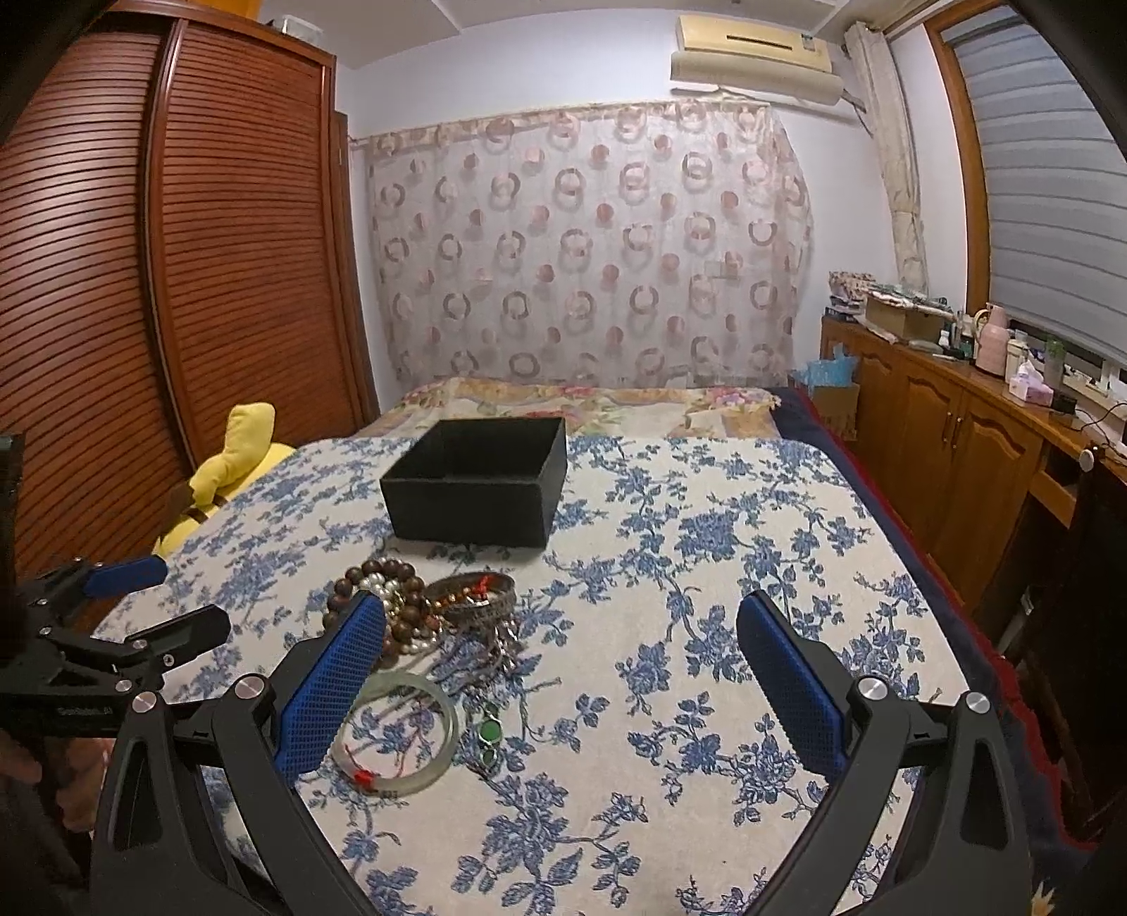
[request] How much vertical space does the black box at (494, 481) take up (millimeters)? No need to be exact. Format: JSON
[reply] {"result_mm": 57}
